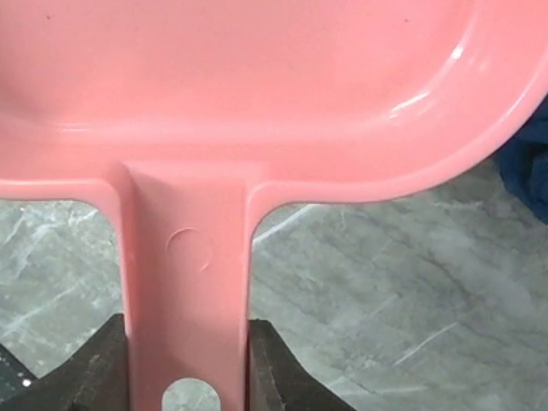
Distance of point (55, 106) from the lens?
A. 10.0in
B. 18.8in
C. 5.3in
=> C. 5.3in
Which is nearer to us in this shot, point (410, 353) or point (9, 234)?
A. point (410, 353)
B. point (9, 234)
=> A. point (410, 353)
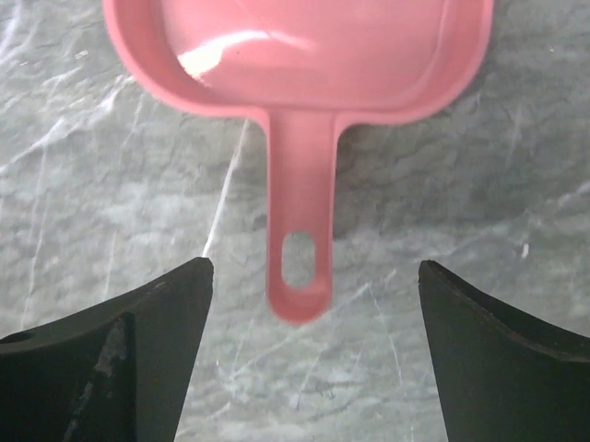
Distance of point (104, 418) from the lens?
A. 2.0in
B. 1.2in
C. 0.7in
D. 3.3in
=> D. 3.3in
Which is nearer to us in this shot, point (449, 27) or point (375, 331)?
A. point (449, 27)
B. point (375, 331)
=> A. point (449, 27)
